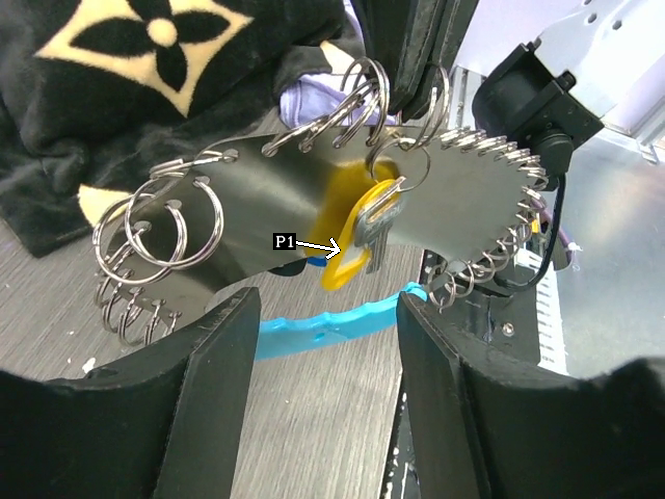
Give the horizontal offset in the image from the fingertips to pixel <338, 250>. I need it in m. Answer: 0.004 m to the right.
